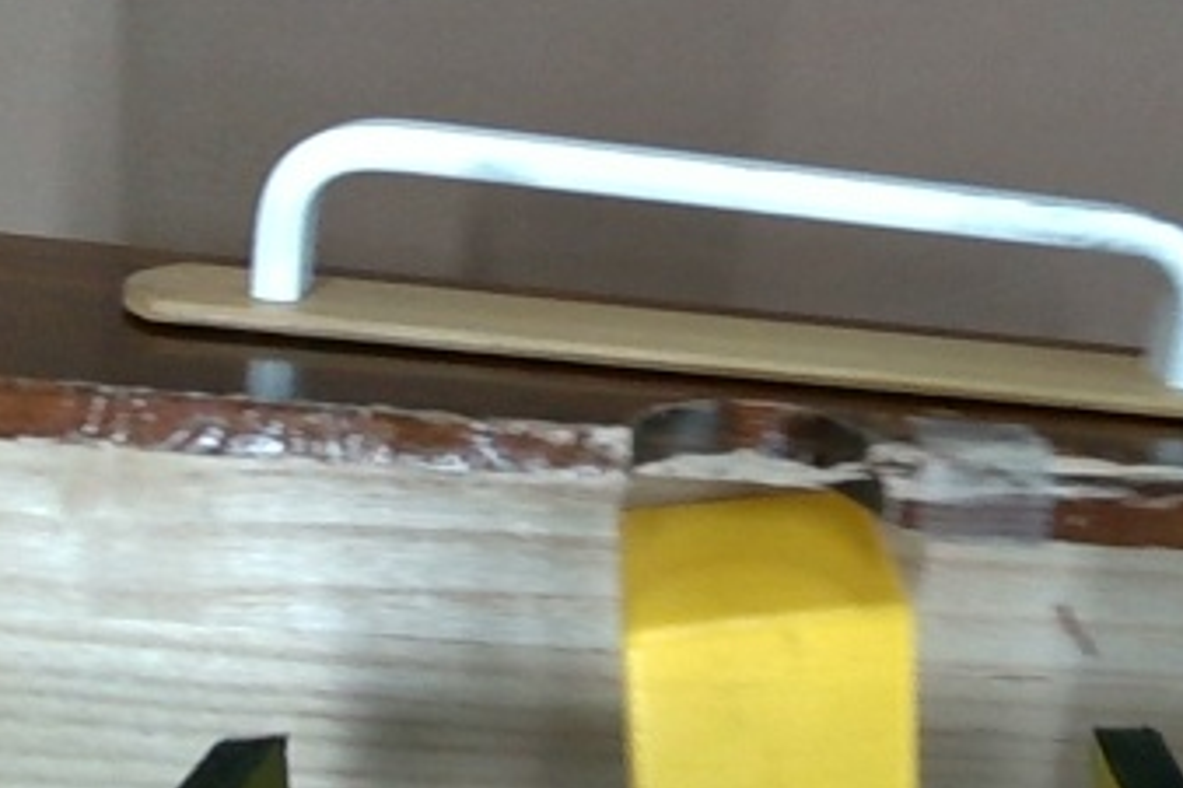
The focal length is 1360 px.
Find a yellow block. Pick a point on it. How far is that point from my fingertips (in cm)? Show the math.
Where the fingertips would meet: pixel (693, 754), depth ≈ 16.4 cm
Yellow block: pixel (768, 614), depth ≈ 22.2 cm
Forward = object depth - fingertip depth = 22.2 - 16.4 = 5.8 cm
Right of the fingertips ≈ 0.8 cm
Down from the fingertips ≈ -0.2 cm
Straight-line distance = √(forward² + right² + down²) = √(5.8² + 0.8² + (-0.2)²) = 5.9 cm
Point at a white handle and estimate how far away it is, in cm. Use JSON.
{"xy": [365, 148], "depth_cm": 21.3}
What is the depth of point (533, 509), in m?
0.260
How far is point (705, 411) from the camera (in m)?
0.208
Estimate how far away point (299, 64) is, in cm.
34.7
